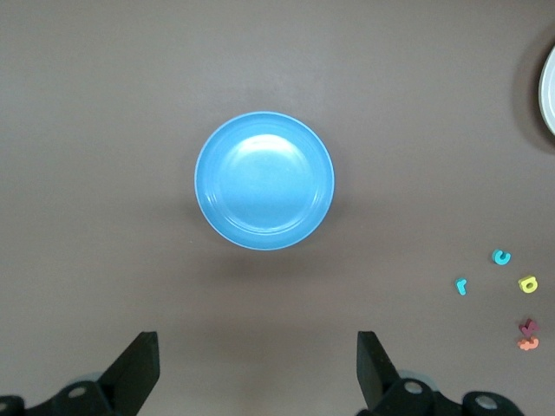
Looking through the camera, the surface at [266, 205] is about 19.7 in away.
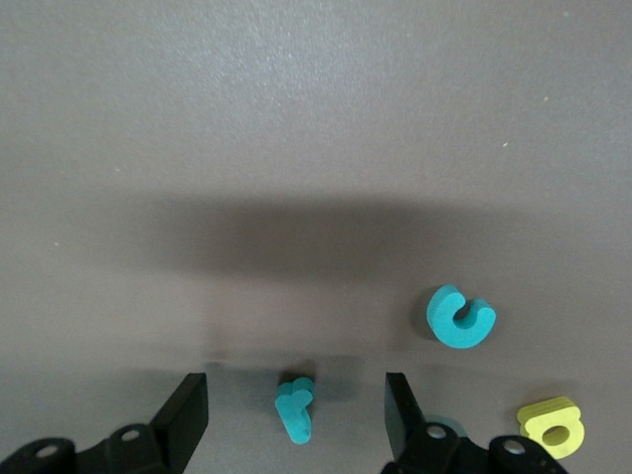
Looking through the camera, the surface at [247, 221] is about 5.7 in away.
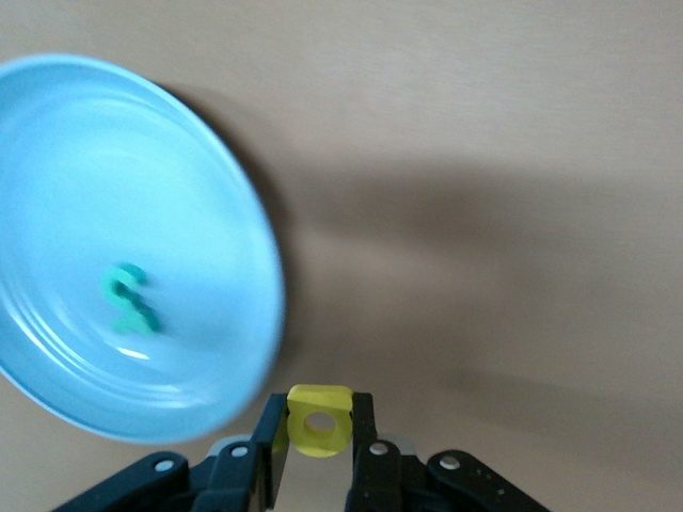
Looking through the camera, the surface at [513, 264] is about 7.1 in away.
